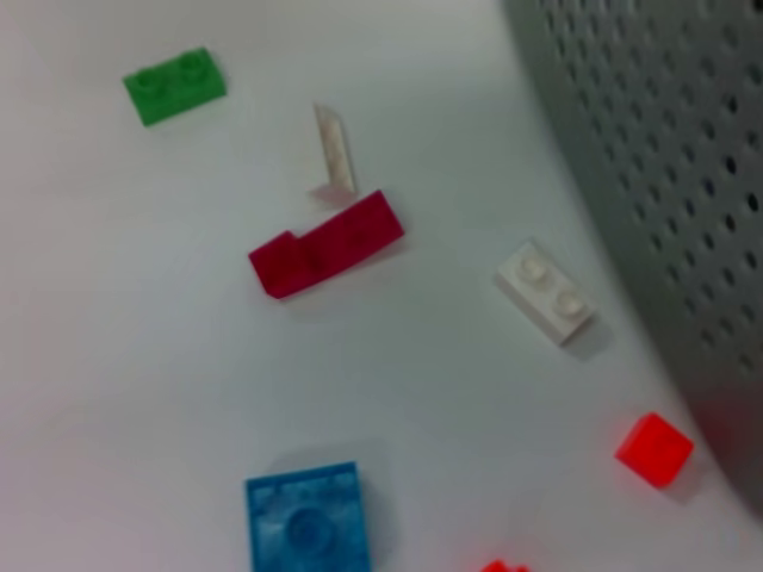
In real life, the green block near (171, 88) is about 3 centimeters long.
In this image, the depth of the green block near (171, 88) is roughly 25 centimeters.
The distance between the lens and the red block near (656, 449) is 21 centimeters.
